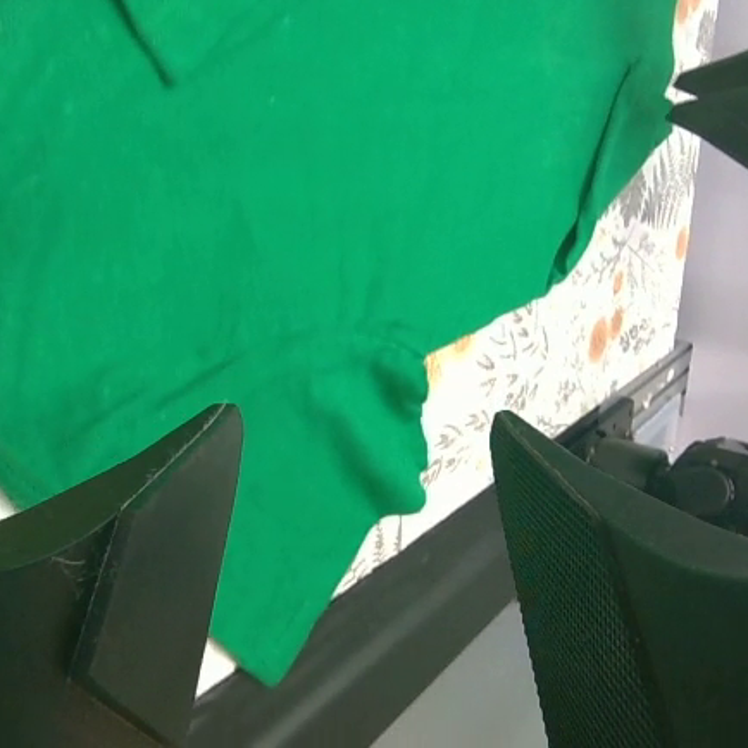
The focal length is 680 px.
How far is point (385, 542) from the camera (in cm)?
37.9
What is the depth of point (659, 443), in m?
0.779
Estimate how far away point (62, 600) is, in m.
0.066
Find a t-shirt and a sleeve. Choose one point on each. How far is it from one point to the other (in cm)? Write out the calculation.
T-shirt: at (162, 169), depth ≈ 22.7 cm
Sleeve: at (335, 442), depth ≈ 32.1 cm
Gap across the image ≈ 11.8 cm
Depth gap = 32.1 − 22.7 = 9.4 cm
Distance = √(gap across the image² + depth gap²) = √(11.8² + 9.4²) = 15.1 cm
